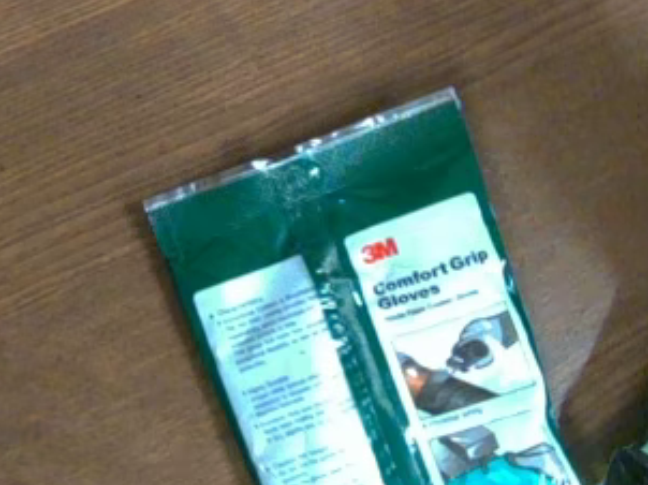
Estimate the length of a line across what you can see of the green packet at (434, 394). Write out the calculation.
True span ≈ 13.0 cm
Edge pixels: (249, 462), (535, 358)
Apparent span = √((535 - 249)² + (462 - 358)²) = 304 px
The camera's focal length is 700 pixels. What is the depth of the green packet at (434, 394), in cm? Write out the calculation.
Distance from the camera = focal length × true span / apparent span = 700 × 13.0 / 304 = 29.9 cm
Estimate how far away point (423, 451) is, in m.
0.302
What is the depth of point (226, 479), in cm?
31.2
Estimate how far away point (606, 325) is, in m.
0.328
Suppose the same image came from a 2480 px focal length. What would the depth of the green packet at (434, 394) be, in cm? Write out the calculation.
Distance from the camera = focal length × true span / apparent span = 2480 × 13.0 / 304 = 106.1 cm
